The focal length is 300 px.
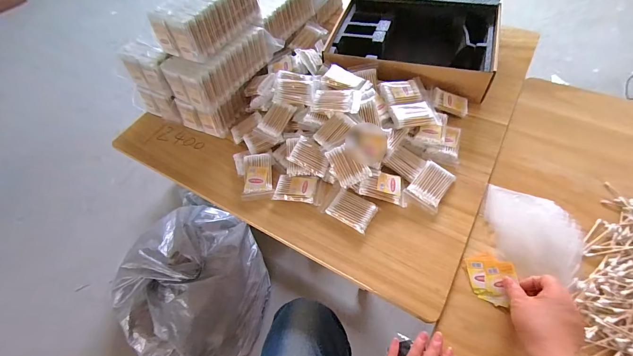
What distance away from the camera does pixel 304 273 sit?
1.019 meters

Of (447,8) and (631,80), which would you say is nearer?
(447,8)

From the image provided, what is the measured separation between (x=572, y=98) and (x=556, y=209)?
0.307 metres

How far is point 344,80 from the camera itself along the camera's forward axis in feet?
2.011

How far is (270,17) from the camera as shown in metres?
0.664

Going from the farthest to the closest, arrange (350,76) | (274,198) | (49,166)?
(49,166) → (350,76) → (274,198)

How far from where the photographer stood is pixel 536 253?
0.451 meters

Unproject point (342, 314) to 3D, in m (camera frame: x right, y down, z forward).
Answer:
(0.081, 0.430, 0.936)

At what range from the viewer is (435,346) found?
40.6 centimetres

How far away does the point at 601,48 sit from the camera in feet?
5.573

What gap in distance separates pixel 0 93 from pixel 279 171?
27.64 inches

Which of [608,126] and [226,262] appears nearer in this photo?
[608,126]

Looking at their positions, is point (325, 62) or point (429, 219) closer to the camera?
point (429, 219)

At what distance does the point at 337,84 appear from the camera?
1.984ft

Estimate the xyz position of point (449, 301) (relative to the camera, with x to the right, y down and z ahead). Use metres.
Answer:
(0.198, 0.185, 0.445)

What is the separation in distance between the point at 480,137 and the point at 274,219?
0.445 m

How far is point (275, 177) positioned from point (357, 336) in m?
0.611

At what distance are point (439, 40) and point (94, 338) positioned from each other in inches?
63.45

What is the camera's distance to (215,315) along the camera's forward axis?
0.809 m

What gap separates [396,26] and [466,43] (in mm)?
191

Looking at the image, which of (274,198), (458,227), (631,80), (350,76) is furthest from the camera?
(631,80)

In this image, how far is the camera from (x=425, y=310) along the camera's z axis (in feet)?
1.423

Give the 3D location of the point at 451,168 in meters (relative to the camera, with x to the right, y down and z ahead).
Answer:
(0.255, -0.018, 0.561)
